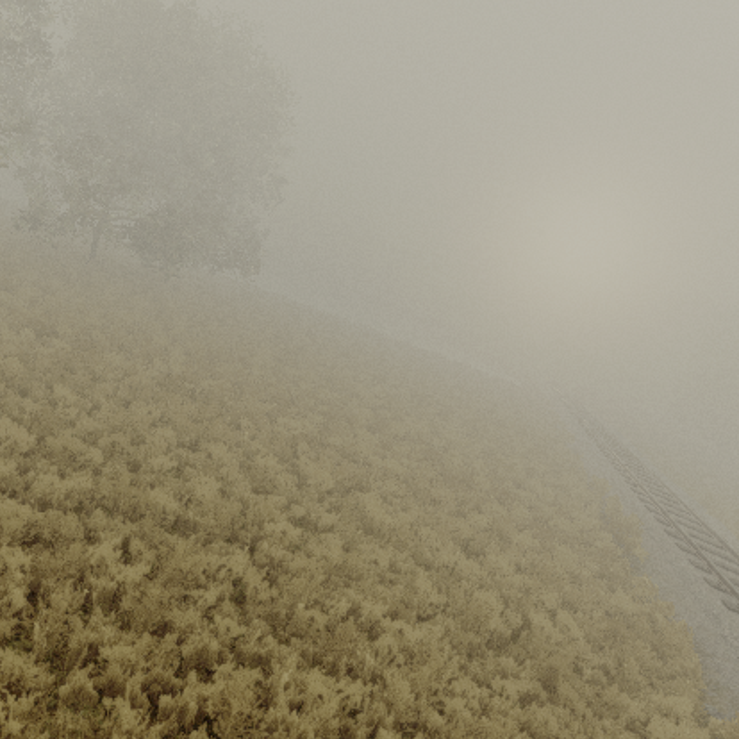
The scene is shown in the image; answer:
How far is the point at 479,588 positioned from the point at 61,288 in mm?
18971

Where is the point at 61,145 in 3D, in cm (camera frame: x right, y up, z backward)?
(-1630, 1184, -2753)

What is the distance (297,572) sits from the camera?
9260 millimetres

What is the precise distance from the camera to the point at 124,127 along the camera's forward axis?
26860mm

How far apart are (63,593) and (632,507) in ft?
65.9

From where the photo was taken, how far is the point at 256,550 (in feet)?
31.3

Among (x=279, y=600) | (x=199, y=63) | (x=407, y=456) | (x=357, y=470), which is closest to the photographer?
(x=279, y=600)

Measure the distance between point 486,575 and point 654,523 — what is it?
438 inches

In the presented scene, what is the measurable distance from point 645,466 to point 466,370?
70.5 feet

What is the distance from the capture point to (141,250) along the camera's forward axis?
95.6 feet

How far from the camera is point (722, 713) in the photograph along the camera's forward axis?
10371mm

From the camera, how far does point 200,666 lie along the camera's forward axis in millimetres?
6847

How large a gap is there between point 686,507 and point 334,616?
2030cm

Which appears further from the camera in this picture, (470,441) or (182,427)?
(470,441)

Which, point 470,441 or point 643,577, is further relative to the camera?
point 470,441

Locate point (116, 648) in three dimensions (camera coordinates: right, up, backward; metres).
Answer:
(-2.68, -2.93, -5.90)

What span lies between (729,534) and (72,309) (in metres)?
25.7

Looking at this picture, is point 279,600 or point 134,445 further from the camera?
point 134,445

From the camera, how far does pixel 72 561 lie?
7123 millimetres

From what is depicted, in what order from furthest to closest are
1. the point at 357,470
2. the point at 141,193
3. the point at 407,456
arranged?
the point at 141,193, the point at 407,456, the point at 357,470

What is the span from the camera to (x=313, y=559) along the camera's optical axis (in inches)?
356
